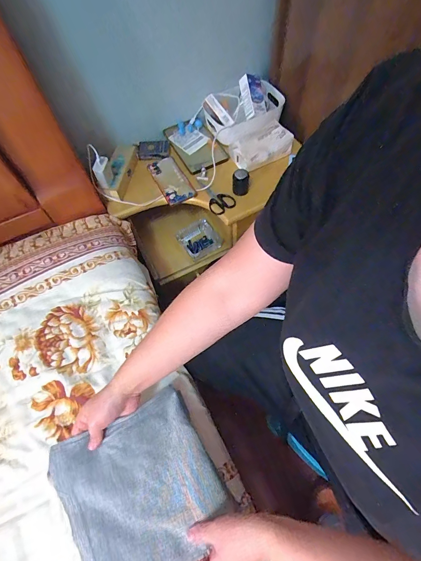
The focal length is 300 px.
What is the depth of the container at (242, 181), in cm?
73.0
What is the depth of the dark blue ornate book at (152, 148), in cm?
82.5
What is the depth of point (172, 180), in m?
0.769
